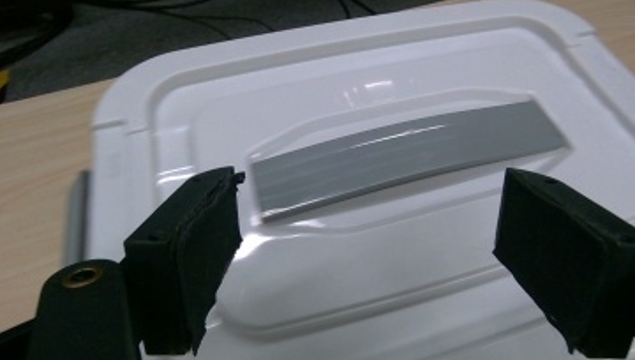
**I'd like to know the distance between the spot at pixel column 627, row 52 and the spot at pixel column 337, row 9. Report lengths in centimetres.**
122.9cm

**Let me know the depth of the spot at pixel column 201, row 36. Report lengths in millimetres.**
1377mm

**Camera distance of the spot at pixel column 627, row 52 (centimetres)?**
38.0cm

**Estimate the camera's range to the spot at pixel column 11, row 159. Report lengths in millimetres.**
316mm

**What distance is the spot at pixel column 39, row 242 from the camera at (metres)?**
0.277m

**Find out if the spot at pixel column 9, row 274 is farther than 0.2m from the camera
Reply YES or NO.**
YES

